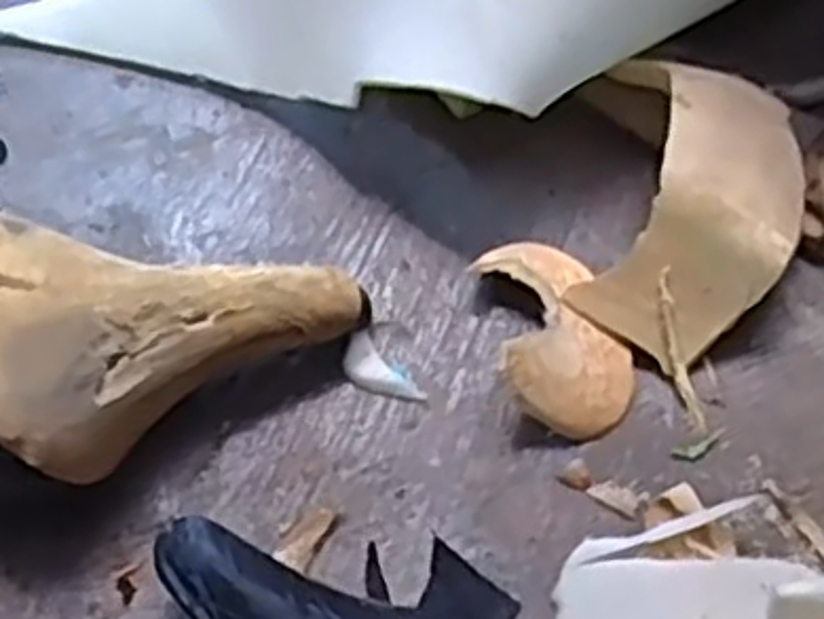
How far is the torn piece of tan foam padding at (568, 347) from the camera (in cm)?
69.0
